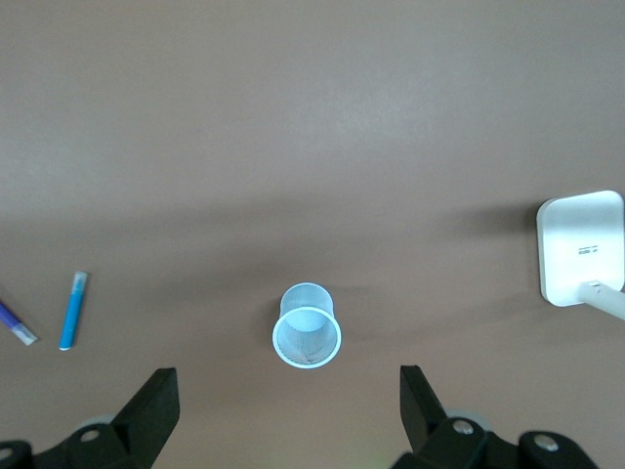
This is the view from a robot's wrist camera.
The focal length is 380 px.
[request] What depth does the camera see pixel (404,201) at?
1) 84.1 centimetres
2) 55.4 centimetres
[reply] 2
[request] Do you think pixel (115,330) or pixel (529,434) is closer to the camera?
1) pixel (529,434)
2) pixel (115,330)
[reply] 1
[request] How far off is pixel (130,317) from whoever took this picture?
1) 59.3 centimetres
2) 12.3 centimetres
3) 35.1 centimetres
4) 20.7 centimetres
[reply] 1
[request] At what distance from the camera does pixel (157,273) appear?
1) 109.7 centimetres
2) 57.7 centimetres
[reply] 2
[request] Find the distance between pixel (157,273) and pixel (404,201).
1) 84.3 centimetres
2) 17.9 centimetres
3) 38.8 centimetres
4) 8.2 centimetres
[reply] 3
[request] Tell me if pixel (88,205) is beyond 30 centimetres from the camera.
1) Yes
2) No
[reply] 1
